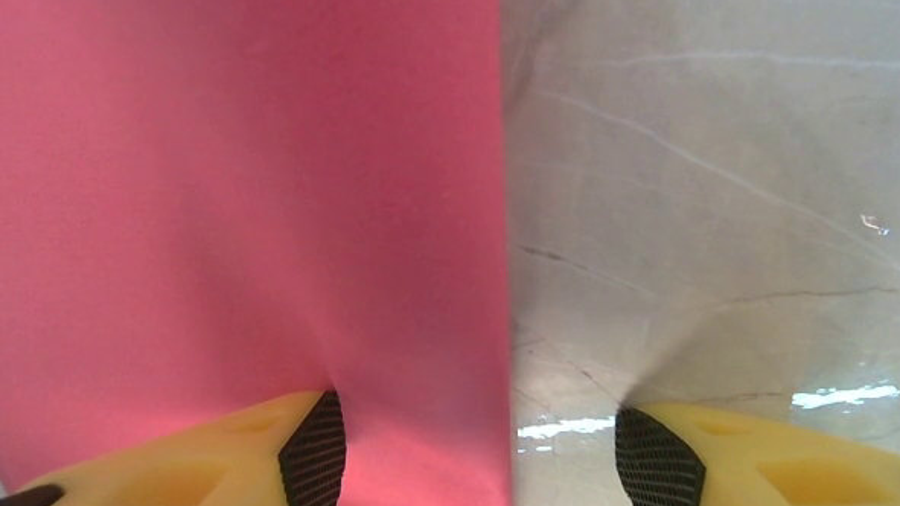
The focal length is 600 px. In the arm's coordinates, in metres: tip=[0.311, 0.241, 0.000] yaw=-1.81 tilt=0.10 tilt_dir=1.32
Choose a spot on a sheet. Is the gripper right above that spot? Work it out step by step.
Sheet: at (244, 131)
Where the gripper would land: (489, 420)
Offset right in the image ~ -0.028 m
Offset up in the image ~ 0.049 m
Image right, in the arm's axes = (cos(yaw), sin(yaw)) = (cos(-1.81), sin(-1.81)) = (-0.237, -0.972)
Image up, in the arm's axes = (-sin(yaw), cos(yaw)) = (0.972, -0.237)
Move = offset right * image right + offset up * image up = -0.028 * (-0.237, -0.972) + 0.049 * (0.972, -0.237) = (0.054, 0.016) m
Target = tip + move = (0.311, 0.241) + (0.054, 0.016) = (0.365, 0.257) m
Distance to move = sqrt(0.054**2 + 0.016**2) = 0.056 m
Lined up (within 0.02 m)? 0.056 >= 0.02, so no
